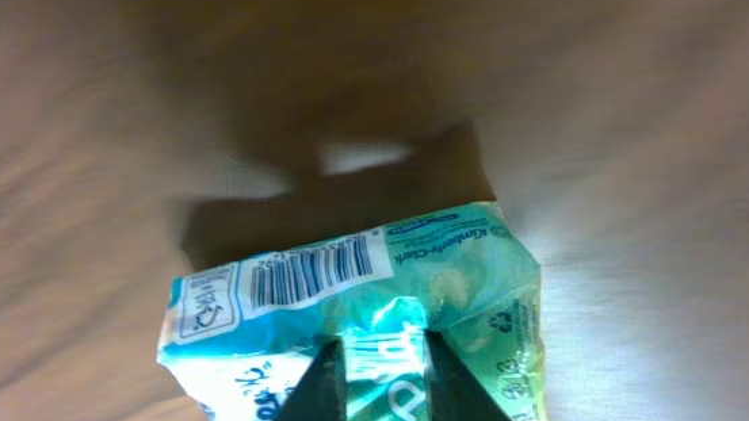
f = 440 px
In the camera image, which one lacks the other on its left side: the barcode or the packet at (436, 272)? -> The barcode
If I exchange the positions of the barcode and the packet at (436, 272), which way does the barcode travel in this photo, right or left? -> Right
